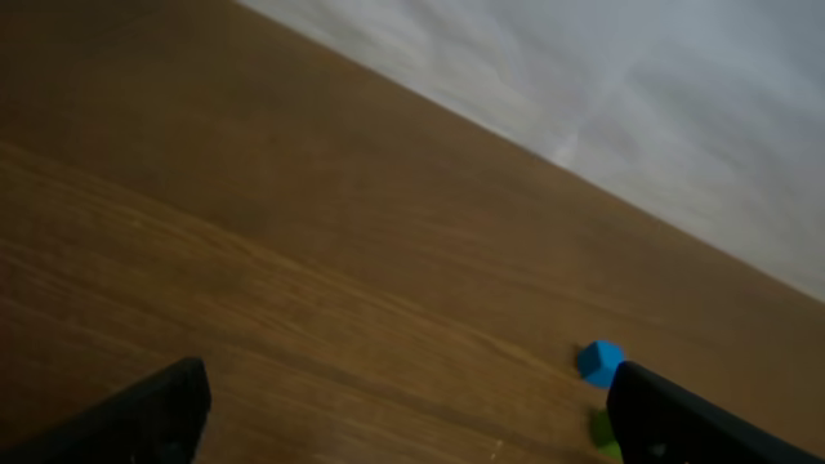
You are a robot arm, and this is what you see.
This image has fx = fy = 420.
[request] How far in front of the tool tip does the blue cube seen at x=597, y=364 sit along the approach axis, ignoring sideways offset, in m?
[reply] 0.197 m from the fingertips.
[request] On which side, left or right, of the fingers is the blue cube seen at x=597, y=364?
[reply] Pretty sure it's right.
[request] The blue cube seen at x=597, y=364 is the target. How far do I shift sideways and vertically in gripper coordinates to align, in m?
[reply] Move 0.147 m to the right and 0.175 m down.
